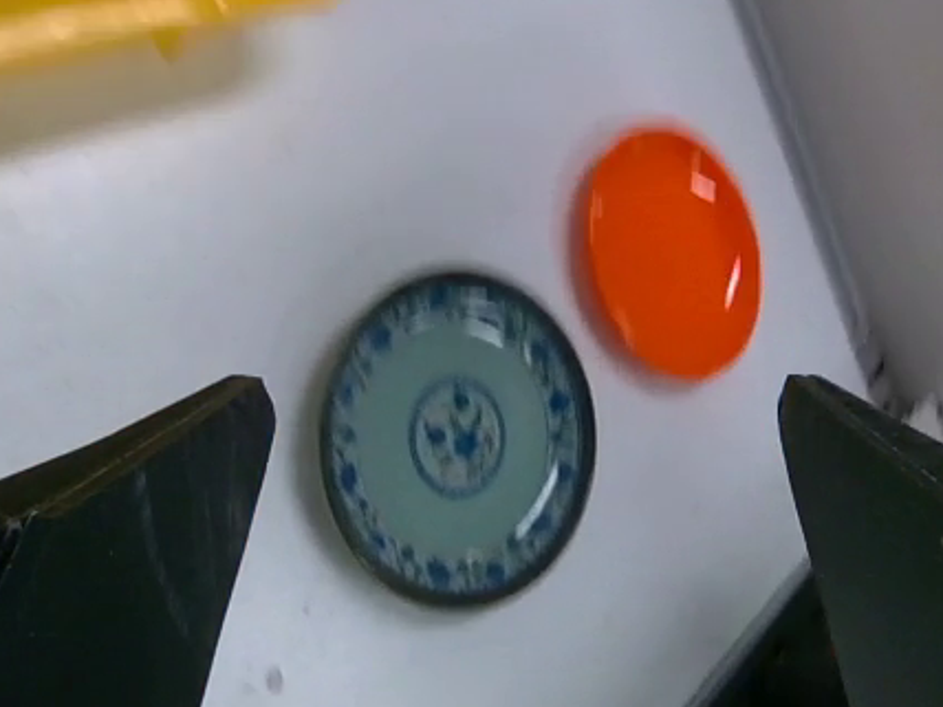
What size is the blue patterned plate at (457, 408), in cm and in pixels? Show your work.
Real size ≈ 14.5 cm
Edges: (458, 274), (458, 604)
Size in the image = 604 − 274 = 330 px
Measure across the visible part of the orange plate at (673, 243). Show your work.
Real size ≈ 14.7 cm
Edges: (648, 128), (698, 377)
Size in the image = √((698 − 648)² + (377 − 128)²) = 254 px
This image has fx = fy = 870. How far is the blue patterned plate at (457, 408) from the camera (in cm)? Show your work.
Distance = focal length × real size ÷ size in the image = 870 × 14.5 ÷ 330 = 38.2 cm
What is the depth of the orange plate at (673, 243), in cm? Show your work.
Distance = focal length × real size ÷ size in the image = 870 × 14.7 ÷ 254 = 50.4 cm
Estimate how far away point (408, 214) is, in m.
0.40
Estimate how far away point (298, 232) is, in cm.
35.8
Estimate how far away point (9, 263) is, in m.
0.29
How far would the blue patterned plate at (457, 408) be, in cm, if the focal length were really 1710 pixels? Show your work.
Distance = focal length × real size ÷ size in the image = 1710 × 14.5 ÷ 330 = 75.1 cm
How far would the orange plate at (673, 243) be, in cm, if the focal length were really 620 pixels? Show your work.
Distance = focal length × real size ÷ size in the image = 620 × 14.7 ÷ 254 = 35.9 cm
